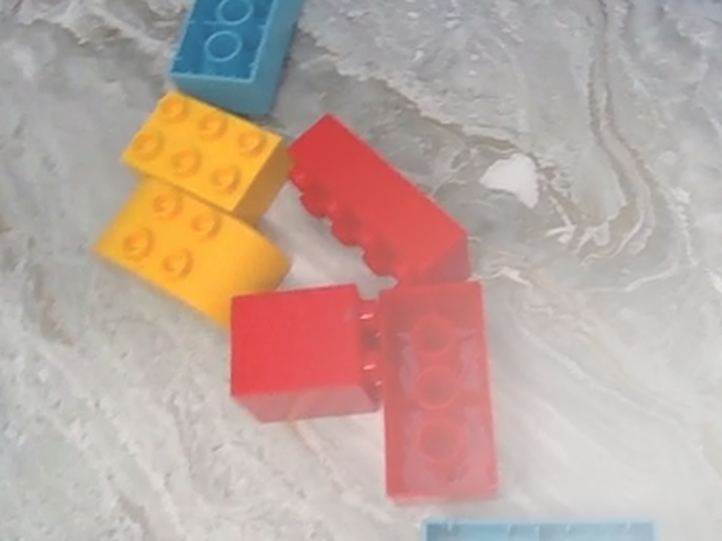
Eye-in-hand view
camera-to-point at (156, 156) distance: 29 cm.
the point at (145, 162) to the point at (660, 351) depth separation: 4 cm.
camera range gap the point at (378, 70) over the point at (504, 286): 5 cm.
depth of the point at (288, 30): 32 cm.
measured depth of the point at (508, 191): 28 cm.
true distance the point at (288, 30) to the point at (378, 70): 4 cm.
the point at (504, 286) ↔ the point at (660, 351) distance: 5 cm.
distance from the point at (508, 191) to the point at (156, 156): 12 cm.
